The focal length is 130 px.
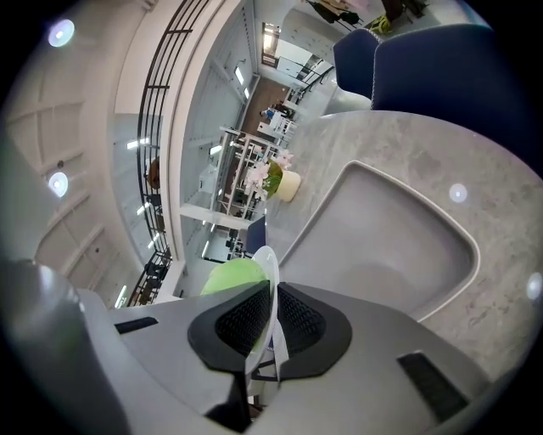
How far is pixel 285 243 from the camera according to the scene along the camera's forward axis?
0.483 metres

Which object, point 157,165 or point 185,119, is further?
point 157,165

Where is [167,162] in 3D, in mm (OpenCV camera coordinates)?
(-2117, -1181, 2030)

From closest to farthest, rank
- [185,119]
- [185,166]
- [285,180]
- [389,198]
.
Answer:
[389,198], [285,180], [185,119], [185,166]

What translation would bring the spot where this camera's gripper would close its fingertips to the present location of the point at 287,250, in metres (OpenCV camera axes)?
(0.062, 0.054, 0.350)

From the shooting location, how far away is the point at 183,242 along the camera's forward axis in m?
3.543

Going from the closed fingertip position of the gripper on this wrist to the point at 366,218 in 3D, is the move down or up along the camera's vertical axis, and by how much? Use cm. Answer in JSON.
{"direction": "up", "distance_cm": 5.7}

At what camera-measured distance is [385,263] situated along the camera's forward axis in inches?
5.57

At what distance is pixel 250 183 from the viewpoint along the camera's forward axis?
486mm

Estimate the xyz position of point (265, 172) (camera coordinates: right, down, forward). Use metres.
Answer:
(-0.022, -0.176, 0.441)

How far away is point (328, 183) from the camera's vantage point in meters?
0.321

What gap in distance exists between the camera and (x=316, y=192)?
37.2 centimetres

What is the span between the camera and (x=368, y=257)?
16.9 cm

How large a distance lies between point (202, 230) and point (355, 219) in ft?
18.332

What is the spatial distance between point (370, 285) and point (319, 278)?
0.116m

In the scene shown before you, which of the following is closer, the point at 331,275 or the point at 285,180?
the point at 331,275

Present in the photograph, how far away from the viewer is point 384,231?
0.152 metres

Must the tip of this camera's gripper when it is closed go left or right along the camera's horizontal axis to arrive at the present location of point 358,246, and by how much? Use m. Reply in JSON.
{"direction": "right", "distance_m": 0.154}

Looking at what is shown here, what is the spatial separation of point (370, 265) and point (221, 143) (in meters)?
2.776

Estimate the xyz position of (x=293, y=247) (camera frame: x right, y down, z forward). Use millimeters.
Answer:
(61, 77, 360)

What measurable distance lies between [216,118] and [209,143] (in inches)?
37.28

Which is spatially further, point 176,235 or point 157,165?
point 176,235

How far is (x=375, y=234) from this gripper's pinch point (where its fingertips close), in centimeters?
18.0

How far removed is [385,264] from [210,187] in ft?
9.575

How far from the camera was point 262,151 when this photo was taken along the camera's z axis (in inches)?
98.51

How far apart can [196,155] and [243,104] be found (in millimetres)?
4054

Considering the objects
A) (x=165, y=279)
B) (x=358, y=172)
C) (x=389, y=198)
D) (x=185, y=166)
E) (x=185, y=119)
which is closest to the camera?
(x=389, y=198)
